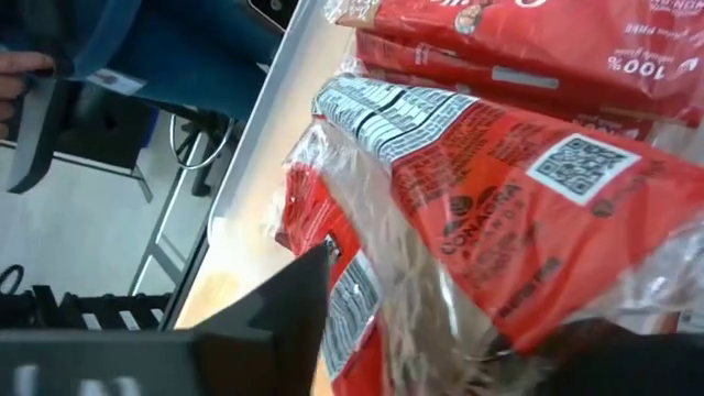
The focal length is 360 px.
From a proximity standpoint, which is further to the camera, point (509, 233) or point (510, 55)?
point (510, 55)

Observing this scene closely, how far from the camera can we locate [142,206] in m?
1.846

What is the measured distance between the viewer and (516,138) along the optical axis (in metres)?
0.095

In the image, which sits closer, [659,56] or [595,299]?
[595,299]

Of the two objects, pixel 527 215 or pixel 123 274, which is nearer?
pixel 527 215

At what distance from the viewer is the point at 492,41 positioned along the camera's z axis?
13.8 centimetres

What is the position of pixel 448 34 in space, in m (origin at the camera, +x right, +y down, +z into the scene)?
(0.040, -0.070, 0.150)

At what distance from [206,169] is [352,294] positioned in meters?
1.569

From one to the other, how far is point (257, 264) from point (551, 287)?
0.221 metres

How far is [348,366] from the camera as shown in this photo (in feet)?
0.337

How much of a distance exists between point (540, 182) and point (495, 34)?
0.265ft

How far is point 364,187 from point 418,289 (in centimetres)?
4.2

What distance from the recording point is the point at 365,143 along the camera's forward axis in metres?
0.125

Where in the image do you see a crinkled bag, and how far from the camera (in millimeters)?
(495, 209), 86 millimeters

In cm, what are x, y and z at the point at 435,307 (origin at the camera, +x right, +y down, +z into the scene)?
(1.9, 2.6, 8.6)

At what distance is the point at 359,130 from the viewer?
130 millimetres

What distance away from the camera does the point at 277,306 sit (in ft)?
0.223

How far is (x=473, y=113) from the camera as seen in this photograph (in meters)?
0.108
